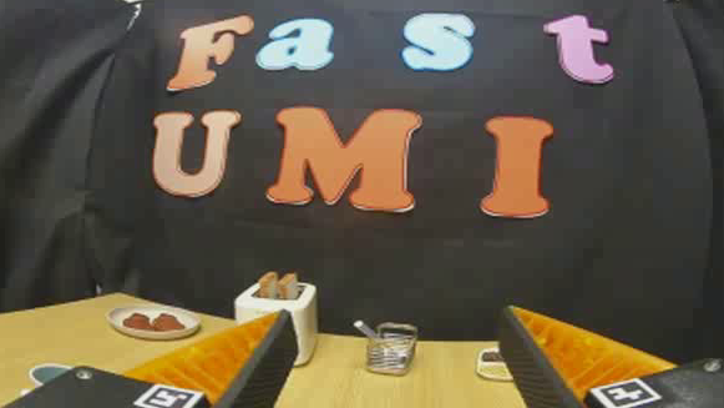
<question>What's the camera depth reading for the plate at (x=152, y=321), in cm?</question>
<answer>87.0 cm.</answer>
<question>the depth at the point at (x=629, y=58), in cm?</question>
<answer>83.7 cm.</answer>
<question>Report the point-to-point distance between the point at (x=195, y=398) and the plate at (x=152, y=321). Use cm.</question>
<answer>97.4 cm.</answer>
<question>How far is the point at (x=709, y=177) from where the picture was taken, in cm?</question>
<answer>77.5 cm.</answer>
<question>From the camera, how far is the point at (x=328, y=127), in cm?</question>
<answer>97.6 cm.</answer>
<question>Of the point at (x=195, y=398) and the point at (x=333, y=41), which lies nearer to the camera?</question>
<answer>The point at (x=195, y=398).</answer>
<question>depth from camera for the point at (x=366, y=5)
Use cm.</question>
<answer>97.7 cm.</answer>
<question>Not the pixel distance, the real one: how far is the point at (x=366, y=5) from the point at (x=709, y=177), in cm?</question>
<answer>110.8 cm.</answer>
